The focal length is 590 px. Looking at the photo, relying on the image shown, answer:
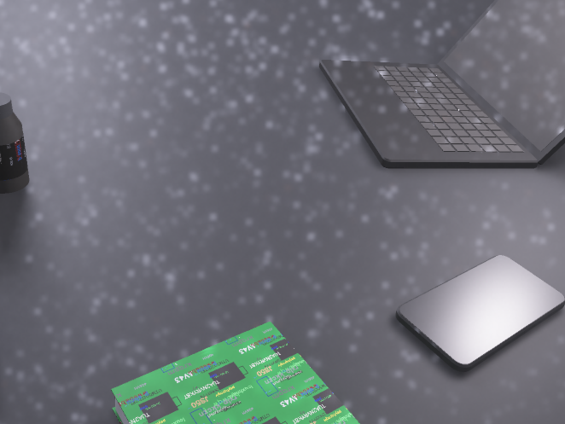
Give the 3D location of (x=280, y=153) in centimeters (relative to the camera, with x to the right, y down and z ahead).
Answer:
(-0.3, -6.9, 69.4)

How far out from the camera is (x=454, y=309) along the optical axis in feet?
1.644

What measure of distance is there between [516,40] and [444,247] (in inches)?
16.81

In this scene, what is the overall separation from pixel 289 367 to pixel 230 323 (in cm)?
7.3

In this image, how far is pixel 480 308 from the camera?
1.661 feet

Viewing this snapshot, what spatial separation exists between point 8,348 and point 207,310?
0.482ft

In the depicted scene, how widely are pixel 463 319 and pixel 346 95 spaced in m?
0.422

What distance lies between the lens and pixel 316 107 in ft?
2.658

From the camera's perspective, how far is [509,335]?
0.484 m

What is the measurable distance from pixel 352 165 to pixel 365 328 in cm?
25.9

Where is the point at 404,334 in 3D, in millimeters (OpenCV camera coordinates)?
(98, 99, 480)

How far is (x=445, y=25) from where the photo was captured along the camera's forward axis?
3.956 feet

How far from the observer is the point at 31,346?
0.421 m

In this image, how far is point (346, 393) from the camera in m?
0.425

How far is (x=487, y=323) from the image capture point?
0.492 meters

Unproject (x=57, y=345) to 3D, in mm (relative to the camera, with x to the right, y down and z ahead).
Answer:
(-163, 96, 425)

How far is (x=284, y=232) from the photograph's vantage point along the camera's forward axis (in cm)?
57.0
